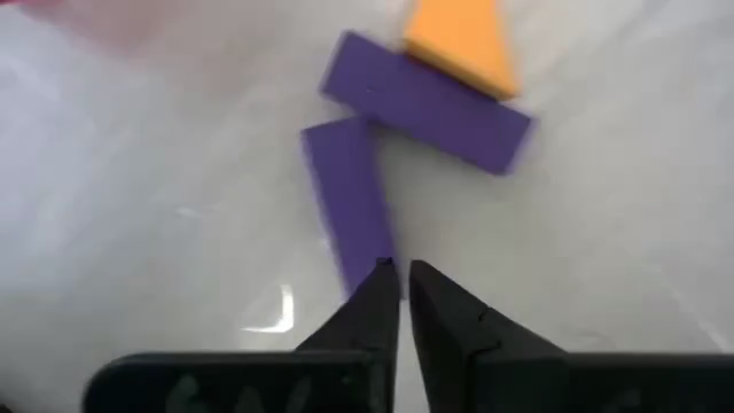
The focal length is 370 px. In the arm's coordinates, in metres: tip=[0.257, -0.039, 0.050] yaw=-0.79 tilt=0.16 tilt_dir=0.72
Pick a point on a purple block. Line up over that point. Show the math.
Purple block: pixel (346, 201)
Going straight down, the gripper lands at: (395, 240)
Error right in the image ≈ -0.018 m
Error up in the image ≈ 0.017 m
Image right, in the arm's axes = (cos(yaw), sin(yaw)) = (cos(-0.79), sin(-0.79)) = (0.704, -0.710)
Image up, in the arm's axes = (-sin(yaw), cos(yaw)) = (0.710, 0.704)
Move = error right × image right + error up × image up = -0.018 × (0.704, -0.710) + 0.017 × (0.710, 0.704) = (-0.001, 0.025) m
Target = tip + move = (0.257, -0.039) + (-0.001, 0.025) = (0.256, -0.014) m
Length of the move = √((-0.001)² + 0.025²) = 0.025 m
Lined up already (within 0.02 m)? 0.025 ≥ 0.02, so no
